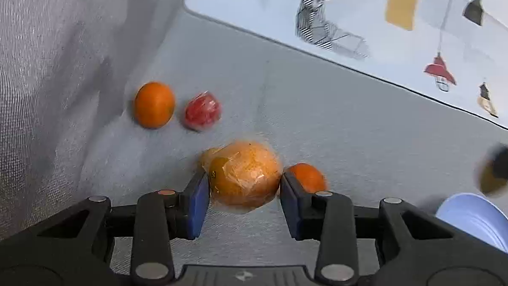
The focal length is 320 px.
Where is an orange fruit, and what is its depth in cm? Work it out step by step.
Position in the image: (155, 101)
Opposite edges: (154, 82), (154, 128)
Apparent size = 128 - 82 = 46 px
Actual size ≈ 3.8 cm
Depth = focal length × actual size / apparent size = 320 × 3.8 / 46 = 26.4 cm
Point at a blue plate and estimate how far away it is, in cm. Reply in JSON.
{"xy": [469, 212], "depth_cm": 27.3}
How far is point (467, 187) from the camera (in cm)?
32.2
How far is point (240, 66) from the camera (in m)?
0.347
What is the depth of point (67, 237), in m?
0.074
